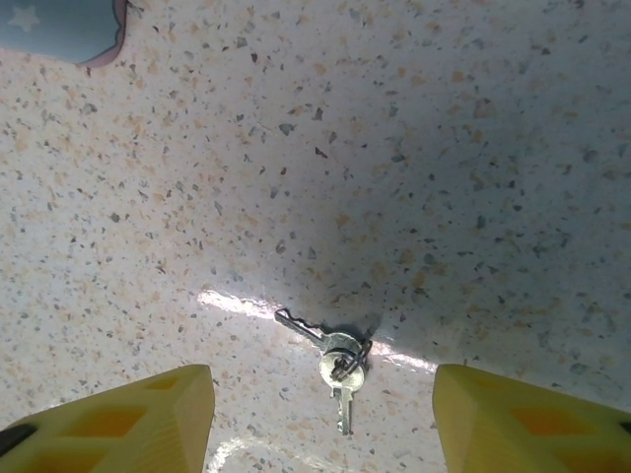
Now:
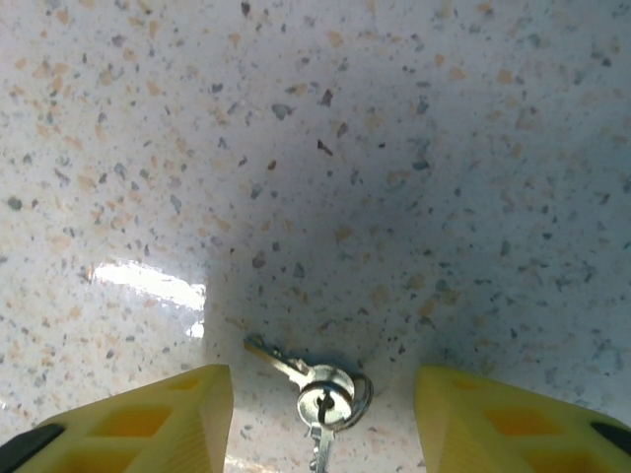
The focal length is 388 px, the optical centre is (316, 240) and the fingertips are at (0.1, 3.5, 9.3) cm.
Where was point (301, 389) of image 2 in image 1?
[322, 355]
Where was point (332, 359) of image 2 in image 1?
[345, 327]
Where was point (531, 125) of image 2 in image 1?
[487, 113]
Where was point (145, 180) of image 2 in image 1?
[196, 192]
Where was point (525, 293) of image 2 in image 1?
[506, 261]
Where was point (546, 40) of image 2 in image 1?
[489, 42]
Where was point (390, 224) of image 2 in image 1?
[379, 209]
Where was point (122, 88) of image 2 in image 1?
[178, 127]
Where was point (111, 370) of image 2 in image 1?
[182, 341]
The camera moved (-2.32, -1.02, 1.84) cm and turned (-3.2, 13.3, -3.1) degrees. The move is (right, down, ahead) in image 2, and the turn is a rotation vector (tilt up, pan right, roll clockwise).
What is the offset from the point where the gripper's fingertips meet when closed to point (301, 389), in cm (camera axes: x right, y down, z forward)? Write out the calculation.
Same point in image 1: (322, 355)
Lens distortion: small
Without the rotation = (322, 355) rotated by (3.2, -13.3, 3.1) degrees = (225, 332)
Disparity in x = 225 − 301 = -76 px
Pixels from centre = 225 − 316 = -91 px
Depth = (focal length × move right − pixels from centre × move ahead) ÷ disparity = (388 × (-2.32) − (-91) × 1.84) ÷ (-76) = (-900.16 − (-167.44)) ÷ (-76) = -732.72 ÷ (-76) = 9.6 cm
Right of the camera = (x − centre x) × depth ÷ focal length = (301 − 316) × 9.6 ÷ 388 = -0.4 cm
Down from the camera = (y − centre y) × depth ÷ focal length = (389 − 240) × 9.6 ÷ 388 = 3.7 cm
From the fingertips = (right, down, depth) − fingertips = (-0.4, 3.7, 9.6) − (0.1, 3.5, 9.3) = (-0.5, 0.2, 0.3) cm
Is that point where the fingertips would close? yes
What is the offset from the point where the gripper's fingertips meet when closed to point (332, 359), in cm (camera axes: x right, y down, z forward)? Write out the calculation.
Same point in image 1: (345, 327)
Lens distortion: small
Without the rotation = (345, 327) rotated by (3.2, -13.3, 3.1) degrees = (250, 304)
Disparity in x = 250 − 332 = -82 px
Pixels from centre = 250 − 316 = -66 px
Depth = (focal length × move right − pixels from centre × move ahead) ÷ disparity = (388 × (-2.32) − (-66) × 1.84) ÷ (-82) = (-900.16 − (-121.44)) ÷ (-82) = -778.72 ÷ (-82) = 9.5 cm
Right of the camera = (x − centre x) × depth ÷ focal length = (332 − 316) × 9.5 ÷ 388 = 0.4 cm
Down from the camera = (y − centre y) × depth ÷ focal length = (359 − 240) × 9.5 ÷ 388 = 2.9 cm
From the fingertips = (right, down, depth) − fingertips = (0.4, 2.9, 9.5) − (0.1, 3.5, 9.3) = (0.3, -0.6, 0.2) cm
Is that point where the fingertips would close? yes
